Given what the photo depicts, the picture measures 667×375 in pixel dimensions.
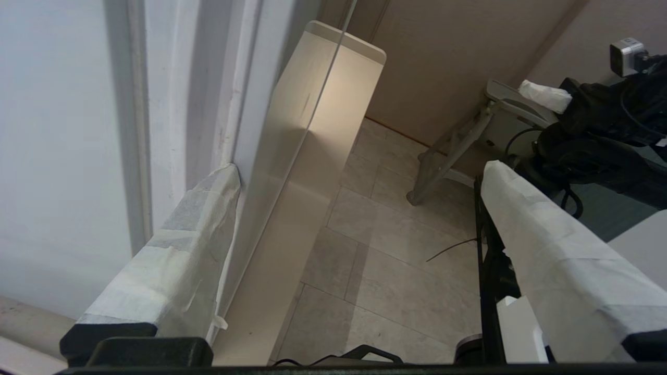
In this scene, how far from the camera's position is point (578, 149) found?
542 mm

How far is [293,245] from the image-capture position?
40.1 cm

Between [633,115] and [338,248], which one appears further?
[338,248]

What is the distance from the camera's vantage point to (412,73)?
2.042 metres

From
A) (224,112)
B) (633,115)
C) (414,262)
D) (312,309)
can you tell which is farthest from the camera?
(414,262)

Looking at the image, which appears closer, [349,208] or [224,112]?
[224,112]

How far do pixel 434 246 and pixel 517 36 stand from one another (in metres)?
1.170

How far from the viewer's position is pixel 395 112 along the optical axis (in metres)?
2.264

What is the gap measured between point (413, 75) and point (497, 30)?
0.496 m

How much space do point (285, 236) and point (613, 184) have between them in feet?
1.813

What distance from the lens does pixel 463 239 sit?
6.490ft

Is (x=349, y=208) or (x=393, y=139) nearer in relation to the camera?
(x=349, y=208)

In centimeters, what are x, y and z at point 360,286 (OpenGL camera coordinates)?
(12.4, -41.3, -148.8)

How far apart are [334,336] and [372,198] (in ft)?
2.709

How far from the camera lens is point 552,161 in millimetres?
564

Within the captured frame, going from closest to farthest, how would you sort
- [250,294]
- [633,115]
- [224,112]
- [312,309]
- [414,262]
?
[224,112] < [250,294] < [633,115] < [312,309] < [414,262]

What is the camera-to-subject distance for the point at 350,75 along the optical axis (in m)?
0.782

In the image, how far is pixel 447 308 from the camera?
1.604m

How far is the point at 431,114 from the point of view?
2.185m

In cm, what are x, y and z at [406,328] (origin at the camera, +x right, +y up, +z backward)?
(31.6, -58.2, -144.3)

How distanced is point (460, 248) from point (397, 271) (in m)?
0.502

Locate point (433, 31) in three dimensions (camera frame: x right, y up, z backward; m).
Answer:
(0.551, 0.878, -1.845)

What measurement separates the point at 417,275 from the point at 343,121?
48.23 inches
